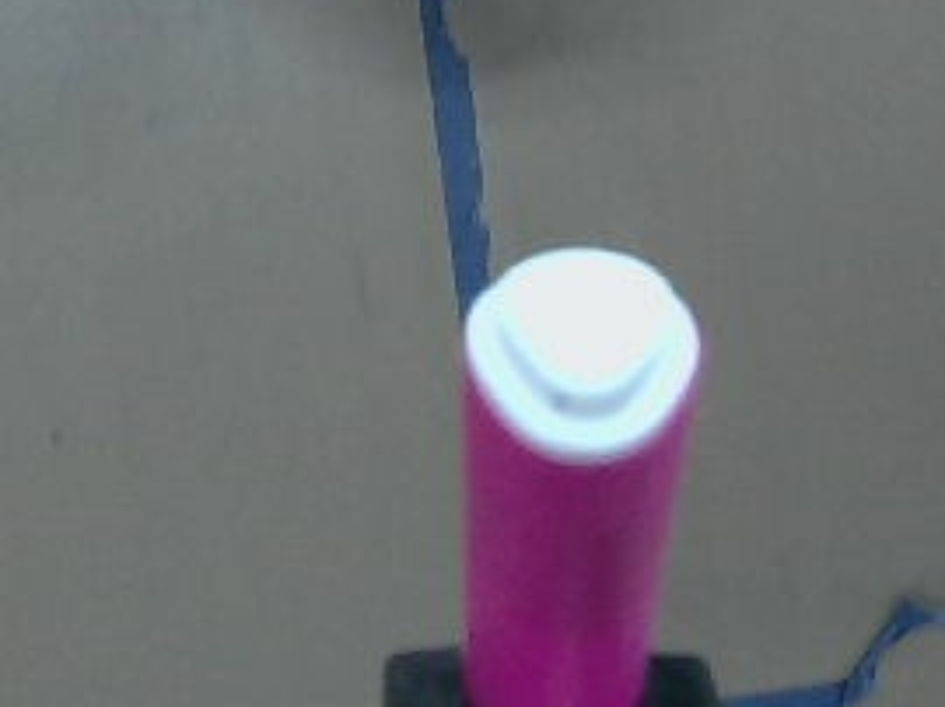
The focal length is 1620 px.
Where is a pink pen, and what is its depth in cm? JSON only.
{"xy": [579, 341], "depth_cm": 11.0}
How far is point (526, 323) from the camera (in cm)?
11.1
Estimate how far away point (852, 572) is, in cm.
41.2
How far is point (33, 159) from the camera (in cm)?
40.8
